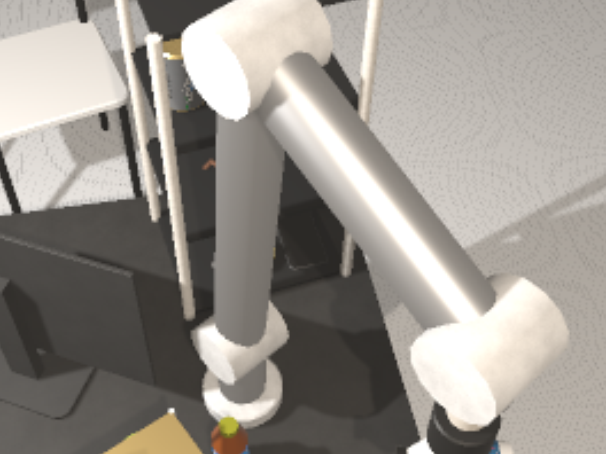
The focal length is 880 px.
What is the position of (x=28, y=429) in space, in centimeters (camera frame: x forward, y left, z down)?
(147.1, 47.2, 35.0)

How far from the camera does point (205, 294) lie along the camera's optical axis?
1.653 m

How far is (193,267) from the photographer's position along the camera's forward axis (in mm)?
1694

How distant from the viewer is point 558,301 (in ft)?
8.650

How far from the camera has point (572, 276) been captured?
8.852ft

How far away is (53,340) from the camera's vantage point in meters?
1.442

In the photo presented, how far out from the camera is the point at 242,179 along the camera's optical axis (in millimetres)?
1012

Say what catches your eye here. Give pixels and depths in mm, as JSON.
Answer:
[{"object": "bottle", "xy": [230, 448], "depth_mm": 1351}]

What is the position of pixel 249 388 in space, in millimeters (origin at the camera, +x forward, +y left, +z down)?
(1441, 89, 268)

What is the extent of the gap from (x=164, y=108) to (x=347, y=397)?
2.044 feet

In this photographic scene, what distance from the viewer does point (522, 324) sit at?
850mm

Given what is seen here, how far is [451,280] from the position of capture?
2.797 feet
